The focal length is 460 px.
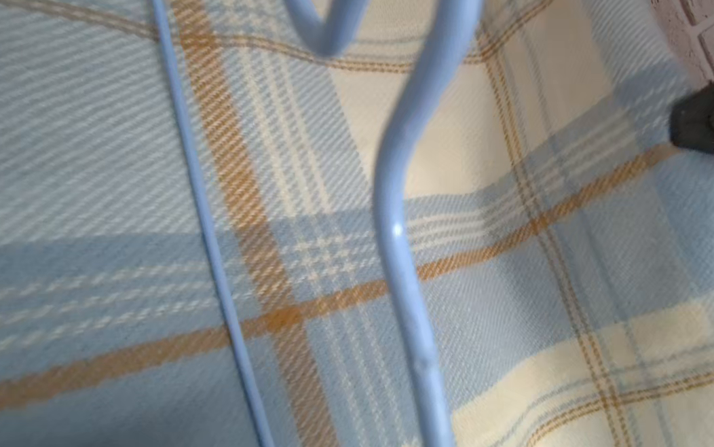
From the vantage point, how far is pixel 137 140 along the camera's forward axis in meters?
0.159

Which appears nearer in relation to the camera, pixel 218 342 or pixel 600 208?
pixel 218 342

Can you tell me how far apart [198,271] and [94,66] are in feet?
0.211

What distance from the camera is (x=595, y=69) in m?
0.206

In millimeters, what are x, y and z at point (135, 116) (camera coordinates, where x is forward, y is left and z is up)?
(162, 66, 30)

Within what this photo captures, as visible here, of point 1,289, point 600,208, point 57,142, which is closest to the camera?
point 1,289

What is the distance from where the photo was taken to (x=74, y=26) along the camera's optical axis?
16.2cm

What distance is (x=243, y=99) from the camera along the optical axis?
18.6cm

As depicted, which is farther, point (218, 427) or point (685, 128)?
point (685, 128)

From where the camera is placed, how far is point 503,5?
0.248 metres

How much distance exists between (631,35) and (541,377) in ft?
0.516

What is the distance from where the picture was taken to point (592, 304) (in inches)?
7.87

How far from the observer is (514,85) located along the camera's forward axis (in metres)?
0.241

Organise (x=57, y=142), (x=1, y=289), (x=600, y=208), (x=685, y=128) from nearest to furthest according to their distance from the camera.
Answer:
(x=1, y=289) < (x=57, y=142) < (x=685, y=128) < (x=600, y=208)

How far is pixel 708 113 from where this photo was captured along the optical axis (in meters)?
0.166

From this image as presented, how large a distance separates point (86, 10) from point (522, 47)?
0.609 ft

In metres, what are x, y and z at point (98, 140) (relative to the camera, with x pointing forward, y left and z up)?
(0.152, 0.071, 0.021)

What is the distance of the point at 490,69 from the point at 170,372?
207mm

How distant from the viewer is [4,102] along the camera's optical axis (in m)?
0.142

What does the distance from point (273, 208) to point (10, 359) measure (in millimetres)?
82

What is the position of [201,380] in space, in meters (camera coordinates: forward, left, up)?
(0.145, 0.044, -0.044)

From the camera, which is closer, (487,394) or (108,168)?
(108,168)
